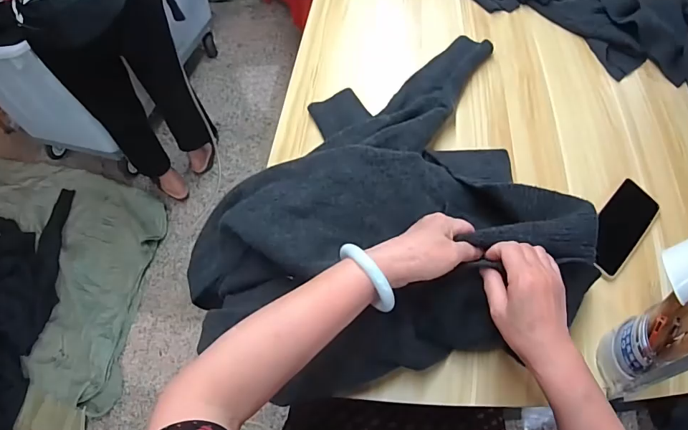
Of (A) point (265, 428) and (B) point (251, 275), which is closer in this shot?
(B) point (251, 275)

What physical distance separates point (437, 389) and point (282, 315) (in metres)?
0.246

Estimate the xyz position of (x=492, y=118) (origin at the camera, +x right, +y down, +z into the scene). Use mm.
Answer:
(234, -149, 659)

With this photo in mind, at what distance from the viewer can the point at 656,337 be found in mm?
349

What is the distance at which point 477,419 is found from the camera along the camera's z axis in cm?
57.6

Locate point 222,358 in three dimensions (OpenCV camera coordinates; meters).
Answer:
(-0.088, 0.106, 0.306)

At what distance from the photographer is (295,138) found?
2.214 feet

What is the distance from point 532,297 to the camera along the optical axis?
1.173 ft

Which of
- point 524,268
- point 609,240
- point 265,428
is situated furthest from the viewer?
point 265,428

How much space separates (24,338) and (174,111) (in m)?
0.920

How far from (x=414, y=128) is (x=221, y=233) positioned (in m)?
0.291

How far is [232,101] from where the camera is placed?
168.6cm

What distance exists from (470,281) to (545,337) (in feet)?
0.340

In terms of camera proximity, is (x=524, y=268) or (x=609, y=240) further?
(x=609, y=240)

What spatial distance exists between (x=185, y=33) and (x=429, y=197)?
1.489m

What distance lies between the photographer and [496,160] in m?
0.580

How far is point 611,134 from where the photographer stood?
621 mm

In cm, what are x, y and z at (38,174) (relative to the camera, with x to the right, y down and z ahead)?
(-133.6, -16.4, 160.6)

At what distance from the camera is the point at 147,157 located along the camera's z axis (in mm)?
1325

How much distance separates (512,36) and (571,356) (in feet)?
2.030

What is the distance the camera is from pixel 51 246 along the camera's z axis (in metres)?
1.382

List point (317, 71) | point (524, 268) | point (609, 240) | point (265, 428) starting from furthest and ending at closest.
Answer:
point (265, 428)
point (317, 71)
point (609, 240)
point (524, 268)

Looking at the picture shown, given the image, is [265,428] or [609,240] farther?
[265,428]
